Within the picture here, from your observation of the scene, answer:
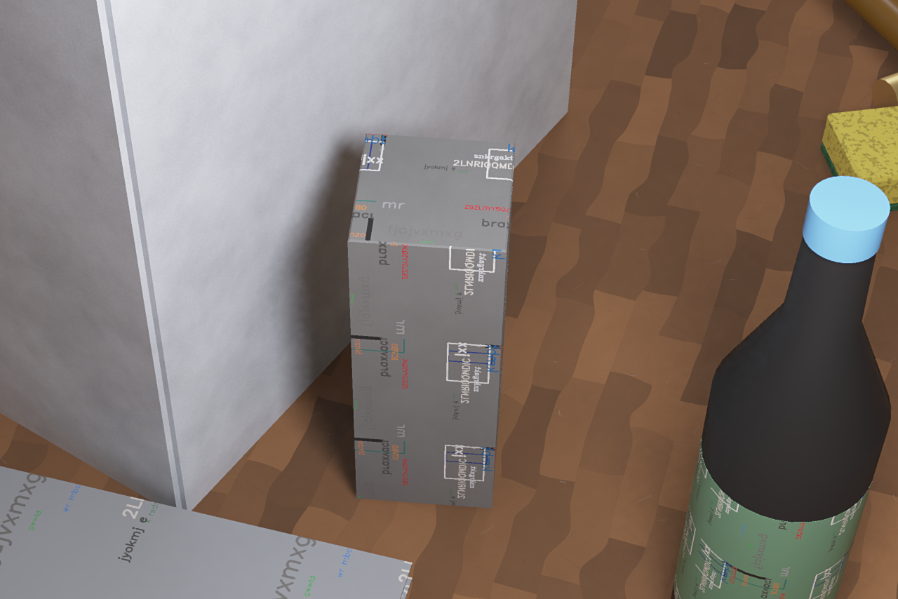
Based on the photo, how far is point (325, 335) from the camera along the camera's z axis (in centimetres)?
99.3

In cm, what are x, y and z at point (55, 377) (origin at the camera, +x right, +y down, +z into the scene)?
(-20.2, 4.0, 91.9)

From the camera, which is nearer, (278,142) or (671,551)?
(278,142)

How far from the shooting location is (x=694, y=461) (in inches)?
38.22

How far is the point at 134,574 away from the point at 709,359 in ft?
1.138

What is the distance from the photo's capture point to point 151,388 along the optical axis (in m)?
0.868

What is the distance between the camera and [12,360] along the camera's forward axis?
93.6 centimetres

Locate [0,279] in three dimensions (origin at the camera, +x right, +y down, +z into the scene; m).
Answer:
(-0.222, -0.010, 0.886)

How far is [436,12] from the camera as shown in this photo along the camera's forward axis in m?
0.943

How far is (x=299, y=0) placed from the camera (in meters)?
0.818

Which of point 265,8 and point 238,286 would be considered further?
point 238,286

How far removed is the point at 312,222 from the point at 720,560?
27.7 centimetres

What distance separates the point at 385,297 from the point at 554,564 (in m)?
0.185

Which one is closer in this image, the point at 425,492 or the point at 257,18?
the point at 257,18

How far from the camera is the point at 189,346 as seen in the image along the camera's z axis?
86.6 cm

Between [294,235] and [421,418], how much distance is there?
0.374ft

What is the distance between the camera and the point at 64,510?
92.3 cm

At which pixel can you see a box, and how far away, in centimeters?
(429, 316), 84.0 centimeters
